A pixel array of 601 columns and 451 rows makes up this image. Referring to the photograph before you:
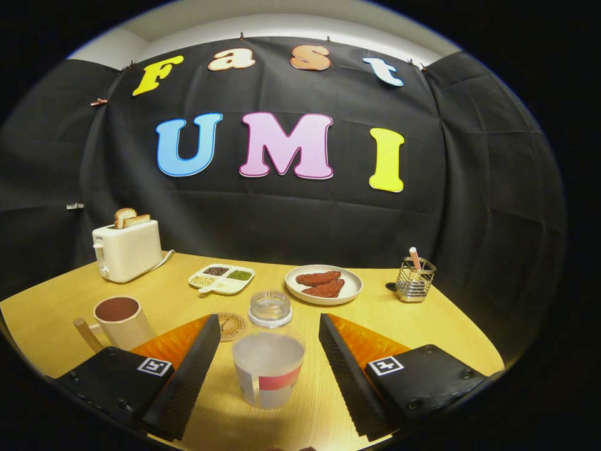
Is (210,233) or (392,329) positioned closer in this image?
(392,329)

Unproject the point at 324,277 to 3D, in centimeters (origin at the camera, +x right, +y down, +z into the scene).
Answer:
(6.6, 15.4, 52.3)

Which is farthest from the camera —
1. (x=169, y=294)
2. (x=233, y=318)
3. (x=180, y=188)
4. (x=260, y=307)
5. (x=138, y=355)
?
(x=180, y=188)

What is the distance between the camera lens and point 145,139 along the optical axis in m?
0.652

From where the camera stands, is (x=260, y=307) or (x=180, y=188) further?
(x=180, y=188)

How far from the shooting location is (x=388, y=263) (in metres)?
0.779

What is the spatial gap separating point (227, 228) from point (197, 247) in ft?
0.523

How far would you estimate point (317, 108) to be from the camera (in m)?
0.683

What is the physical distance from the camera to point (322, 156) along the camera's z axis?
708mm

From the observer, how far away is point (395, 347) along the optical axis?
84 mm

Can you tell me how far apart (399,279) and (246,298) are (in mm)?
371

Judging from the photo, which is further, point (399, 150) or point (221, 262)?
point (399, 150)

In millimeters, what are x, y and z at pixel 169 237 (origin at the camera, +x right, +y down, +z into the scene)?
(-533, 51, 720)

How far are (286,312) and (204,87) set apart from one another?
101.4 cm

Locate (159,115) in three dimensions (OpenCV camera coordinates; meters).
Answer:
(-0.613, -0.597, 0.641)

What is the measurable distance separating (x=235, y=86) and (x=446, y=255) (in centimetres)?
122.2

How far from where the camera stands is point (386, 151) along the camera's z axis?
71.7 cm

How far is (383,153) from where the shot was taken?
0.718m

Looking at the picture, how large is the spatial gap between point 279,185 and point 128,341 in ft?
2.210

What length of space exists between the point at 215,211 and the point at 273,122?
1.465 ft

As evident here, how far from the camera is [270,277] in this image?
516 mm

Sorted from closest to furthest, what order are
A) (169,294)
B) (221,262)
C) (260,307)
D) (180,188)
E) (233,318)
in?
(260,307) → (233,318) → (169,294) → (221,262) → (180,188)

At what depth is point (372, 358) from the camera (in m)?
0.077
